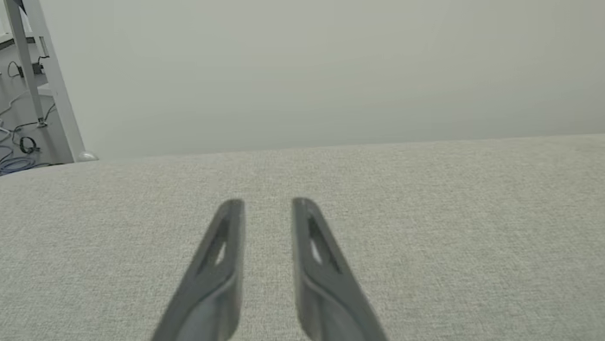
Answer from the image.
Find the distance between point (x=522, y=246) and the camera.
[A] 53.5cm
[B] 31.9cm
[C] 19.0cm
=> [B]
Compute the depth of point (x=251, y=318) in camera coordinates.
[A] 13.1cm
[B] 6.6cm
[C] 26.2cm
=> [C]
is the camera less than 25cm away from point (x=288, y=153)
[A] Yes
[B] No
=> [B]
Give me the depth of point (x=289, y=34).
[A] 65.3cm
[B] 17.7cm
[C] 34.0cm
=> [A]
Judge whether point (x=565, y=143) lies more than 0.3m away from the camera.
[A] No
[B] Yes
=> [B]
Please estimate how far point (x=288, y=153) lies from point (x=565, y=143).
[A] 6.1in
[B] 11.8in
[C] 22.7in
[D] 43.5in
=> [B]
